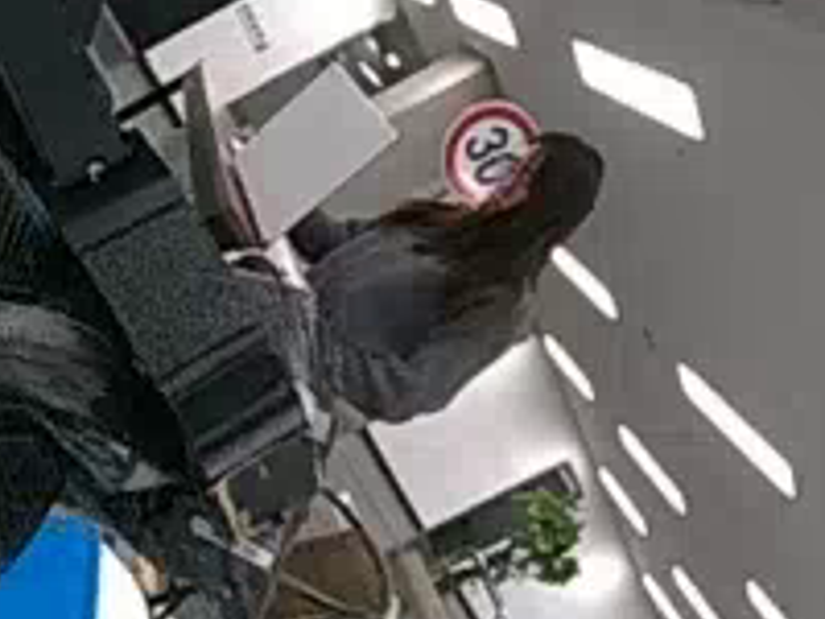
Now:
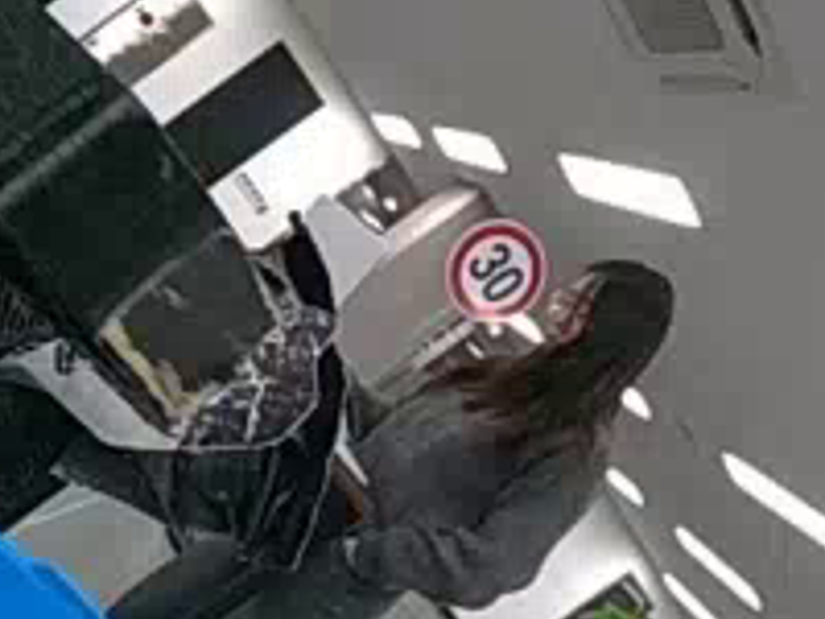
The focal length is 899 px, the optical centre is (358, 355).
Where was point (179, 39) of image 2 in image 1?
out of view
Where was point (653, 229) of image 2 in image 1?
[655, 134]
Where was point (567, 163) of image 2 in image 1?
[579, 49]
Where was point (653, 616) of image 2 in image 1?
[582, 505]
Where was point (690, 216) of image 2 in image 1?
[695, 127]
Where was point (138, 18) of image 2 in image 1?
out of view
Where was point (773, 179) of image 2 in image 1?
[783, 104]
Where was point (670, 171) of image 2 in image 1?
[682, 77]
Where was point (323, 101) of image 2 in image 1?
out of view
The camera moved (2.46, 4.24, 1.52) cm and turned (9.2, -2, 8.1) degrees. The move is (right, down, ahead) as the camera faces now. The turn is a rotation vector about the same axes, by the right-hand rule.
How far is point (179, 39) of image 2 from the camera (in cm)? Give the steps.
Same point in image 1: out of view, so can't triangulate
Depth by eye ≈ 668.7 cm
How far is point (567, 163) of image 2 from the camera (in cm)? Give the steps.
Same point in image 1: (579, 49)
Lens distortion: small
With the camera's turn undone = (579, 49) rotated by (-9.2, 2, -8.1) degrees = (568, 172)
Shift in y = 172 - 163 = 9 px, too small to triangulate
Depth by eye ≈ 480.3 cm
